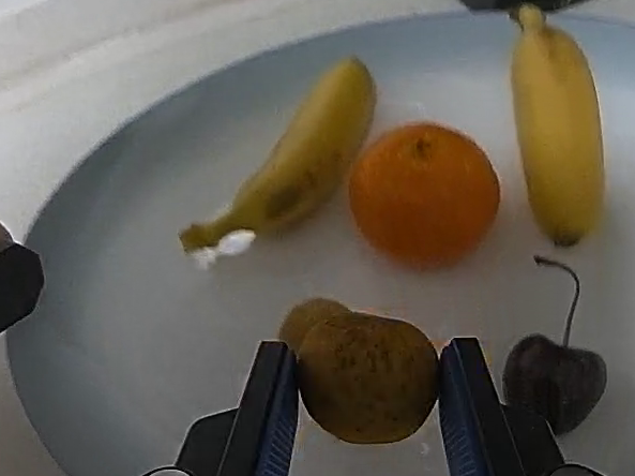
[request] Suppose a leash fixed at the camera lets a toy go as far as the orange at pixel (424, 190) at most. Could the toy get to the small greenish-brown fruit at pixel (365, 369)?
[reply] Yes.
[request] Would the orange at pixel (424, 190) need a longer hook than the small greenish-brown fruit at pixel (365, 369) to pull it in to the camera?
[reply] Yes.
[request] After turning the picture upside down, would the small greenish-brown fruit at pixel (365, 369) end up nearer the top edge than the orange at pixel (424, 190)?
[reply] Yes.
